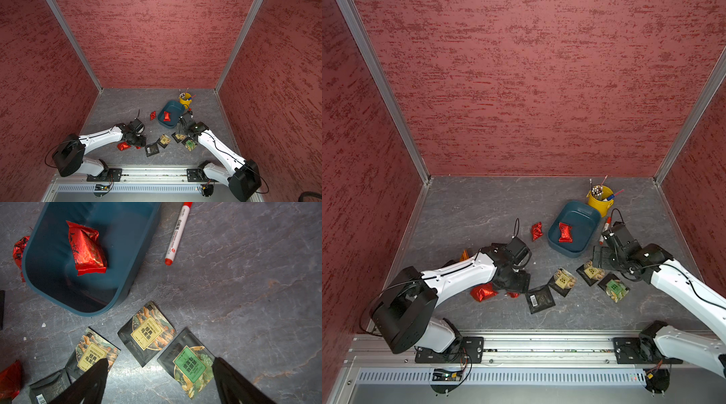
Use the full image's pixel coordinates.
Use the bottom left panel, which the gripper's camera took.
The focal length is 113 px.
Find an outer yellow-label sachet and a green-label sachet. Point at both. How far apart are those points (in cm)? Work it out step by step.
Outer yellow-label sachet: at (94, 356), depth ≈ 21.9 cm
Green-label sachet: at (189, 362), depth ≈ 20.6 cm
Difference across the image ≈ 18.2 cm
Depth difference = 21.9 − 20.6 = 1.3 cm
Straight-line distance = √(difference across the image² + depth difference²) = √(18.2² + 1.3²) = 18.2 cm
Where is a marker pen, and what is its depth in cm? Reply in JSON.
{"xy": [177, 231], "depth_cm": 20.9}
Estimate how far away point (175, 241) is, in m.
0.21
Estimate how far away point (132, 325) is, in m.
0.22
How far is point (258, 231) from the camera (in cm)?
21.5
